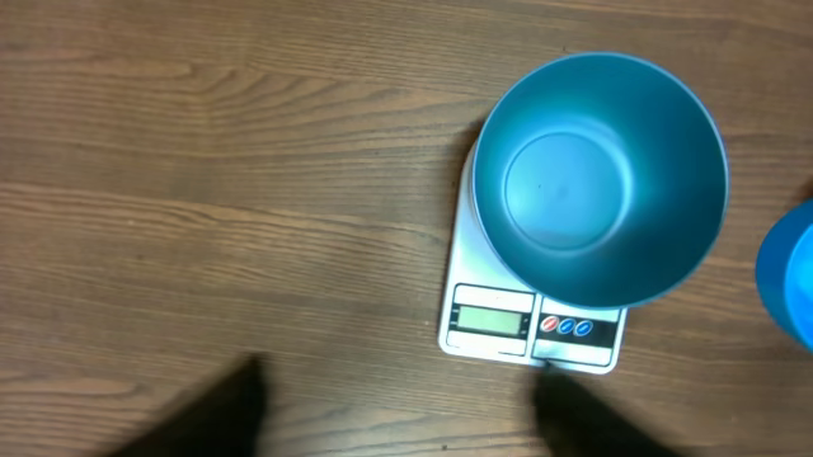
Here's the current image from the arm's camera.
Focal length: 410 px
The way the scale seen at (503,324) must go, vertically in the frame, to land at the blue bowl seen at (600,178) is up.
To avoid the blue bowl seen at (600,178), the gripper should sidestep left.
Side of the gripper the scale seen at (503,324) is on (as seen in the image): right
